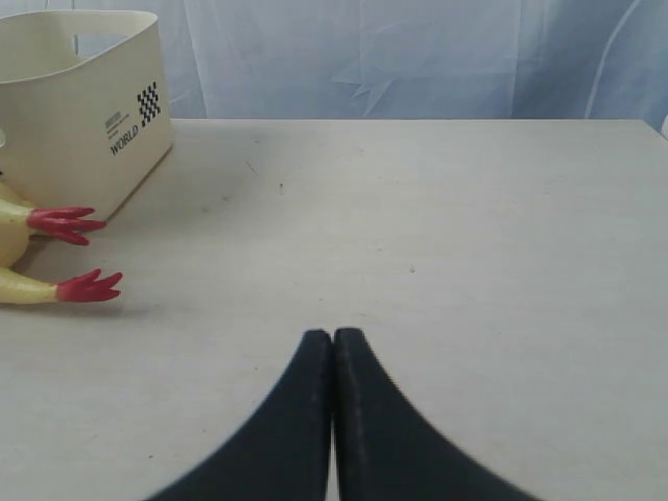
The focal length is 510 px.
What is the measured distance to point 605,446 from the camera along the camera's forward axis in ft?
0.93

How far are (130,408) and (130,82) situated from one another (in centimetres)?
30.9

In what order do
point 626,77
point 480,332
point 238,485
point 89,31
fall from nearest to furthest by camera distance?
point 238,485, point 480,332, point 89,31, point 626,77

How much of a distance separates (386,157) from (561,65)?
0.976 ft

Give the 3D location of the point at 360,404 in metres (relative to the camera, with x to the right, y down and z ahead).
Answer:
(0.005, 0.028, 0.083)

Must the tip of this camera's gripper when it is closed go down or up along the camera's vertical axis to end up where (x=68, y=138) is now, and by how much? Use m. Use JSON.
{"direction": "up", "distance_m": 0.105}

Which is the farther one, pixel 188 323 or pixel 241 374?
pixel 188 323

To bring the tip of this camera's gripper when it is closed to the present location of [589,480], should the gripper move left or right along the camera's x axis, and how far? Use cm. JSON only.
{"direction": "right", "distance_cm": 13.1}

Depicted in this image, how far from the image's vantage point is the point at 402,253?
0.43 metres

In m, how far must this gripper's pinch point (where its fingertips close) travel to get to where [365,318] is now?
0.25

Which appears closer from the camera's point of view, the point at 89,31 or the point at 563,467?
the point at 563,467

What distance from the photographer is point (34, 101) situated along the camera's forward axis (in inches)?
15.02

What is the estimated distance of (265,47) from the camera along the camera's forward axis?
743 millimetres

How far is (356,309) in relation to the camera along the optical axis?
37.5cm

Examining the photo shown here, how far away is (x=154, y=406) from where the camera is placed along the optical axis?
311 mm

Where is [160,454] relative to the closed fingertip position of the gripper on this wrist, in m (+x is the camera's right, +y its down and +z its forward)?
(-0.096, 0.091, 0.166)

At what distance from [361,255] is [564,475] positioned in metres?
0.21

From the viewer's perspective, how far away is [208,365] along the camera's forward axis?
0.34 m

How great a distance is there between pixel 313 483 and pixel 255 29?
0.75 metres

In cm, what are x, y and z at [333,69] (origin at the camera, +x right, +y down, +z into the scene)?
(0.2, -23.1, 74.7)

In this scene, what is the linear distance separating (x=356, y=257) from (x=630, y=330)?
0.662 feet

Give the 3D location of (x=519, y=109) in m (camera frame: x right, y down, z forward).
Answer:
(0.263, -0.168, 0.726)

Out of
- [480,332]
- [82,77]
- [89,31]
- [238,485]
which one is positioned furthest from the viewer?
[89,31]

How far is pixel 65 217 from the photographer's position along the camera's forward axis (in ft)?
1.19

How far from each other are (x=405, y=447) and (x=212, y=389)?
10.73 inches

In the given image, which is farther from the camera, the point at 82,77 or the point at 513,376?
the point at 82,77

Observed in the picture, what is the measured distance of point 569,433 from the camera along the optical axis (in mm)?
291
